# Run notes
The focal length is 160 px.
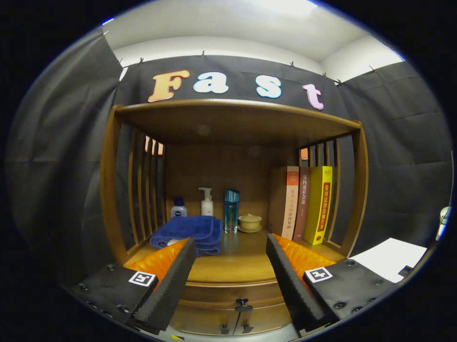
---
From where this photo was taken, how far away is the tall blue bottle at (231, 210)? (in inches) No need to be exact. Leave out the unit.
21

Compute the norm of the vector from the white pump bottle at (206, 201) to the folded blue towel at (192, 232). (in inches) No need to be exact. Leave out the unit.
7

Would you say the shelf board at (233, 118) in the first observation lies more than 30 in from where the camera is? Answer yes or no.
No

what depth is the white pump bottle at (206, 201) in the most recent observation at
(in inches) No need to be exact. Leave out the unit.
22

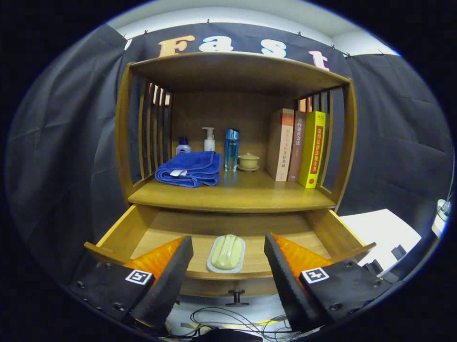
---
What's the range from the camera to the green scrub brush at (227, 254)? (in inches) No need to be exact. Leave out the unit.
11

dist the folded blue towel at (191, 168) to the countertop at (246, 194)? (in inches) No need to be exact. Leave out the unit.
7

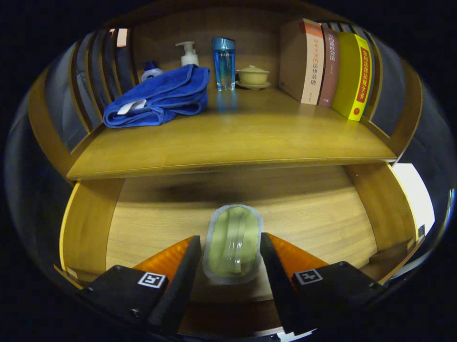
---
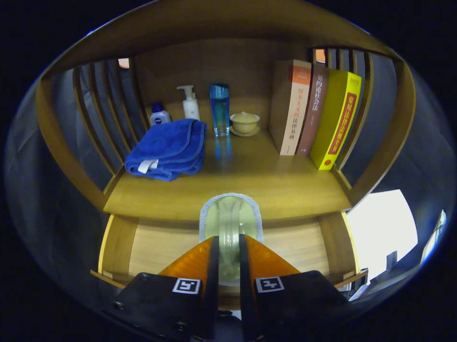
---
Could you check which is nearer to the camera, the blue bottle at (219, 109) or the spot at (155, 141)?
spot at (155, 141)

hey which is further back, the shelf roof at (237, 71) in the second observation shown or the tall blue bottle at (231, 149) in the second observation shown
tall blue bottle

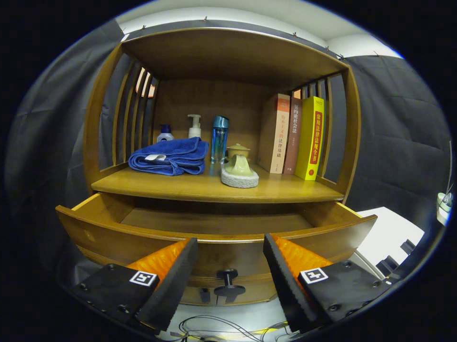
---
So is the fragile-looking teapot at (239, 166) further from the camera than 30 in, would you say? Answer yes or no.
No

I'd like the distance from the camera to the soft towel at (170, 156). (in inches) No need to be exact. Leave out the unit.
14

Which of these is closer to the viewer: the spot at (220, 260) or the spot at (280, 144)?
spot at (220, 260)

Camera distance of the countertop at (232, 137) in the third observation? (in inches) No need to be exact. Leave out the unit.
7

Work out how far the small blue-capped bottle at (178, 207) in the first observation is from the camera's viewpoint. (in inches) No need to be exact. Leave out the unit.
21

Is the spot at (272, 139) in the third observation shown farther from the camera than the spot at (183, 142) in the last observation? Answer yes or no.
No

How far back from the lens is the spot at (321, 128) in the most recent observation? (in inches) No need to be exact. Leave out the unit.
14

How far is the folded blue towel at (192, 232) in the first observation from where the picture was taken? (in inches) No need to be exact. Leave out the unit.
15

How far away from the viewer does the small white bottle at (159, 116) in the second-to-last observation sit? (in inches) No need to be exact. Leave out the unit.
16

